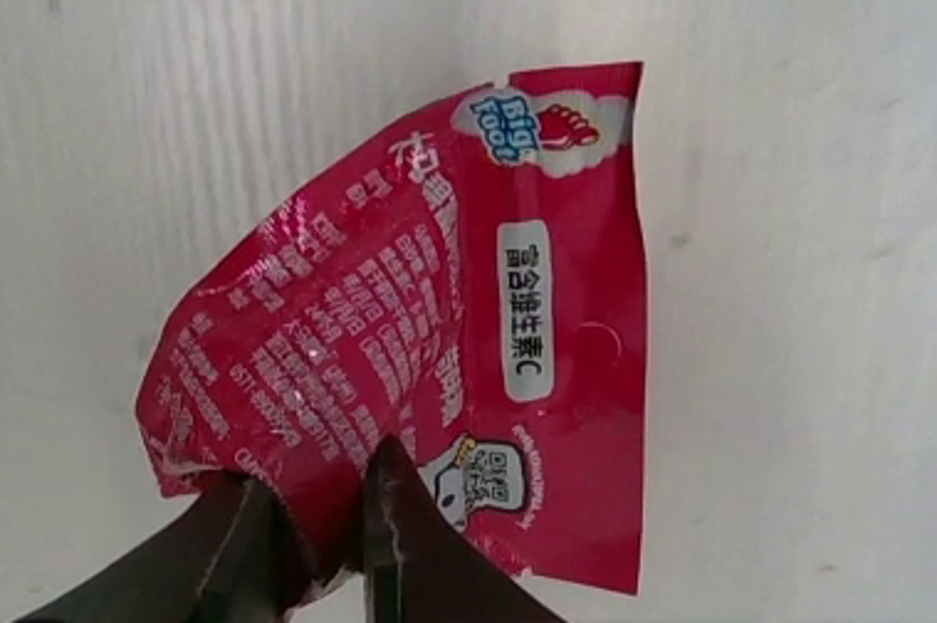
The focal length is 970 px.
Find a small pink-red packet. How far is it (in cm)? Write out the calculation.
Location: (428, 337)
Edge pixels: (172, 313), (646, 329)
Size in pixels = √((646 - 172)² + (329 - 313)²) = 474 px
Real size ≈ 7.4 cm
Depth = focal length × real size / size in pixels = 970 × 7.4 / 474 = 15.1 cm
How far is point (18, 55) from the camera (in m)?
0.178
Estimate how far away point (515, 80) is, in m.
0.147
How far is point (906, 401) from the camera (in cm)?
17.6
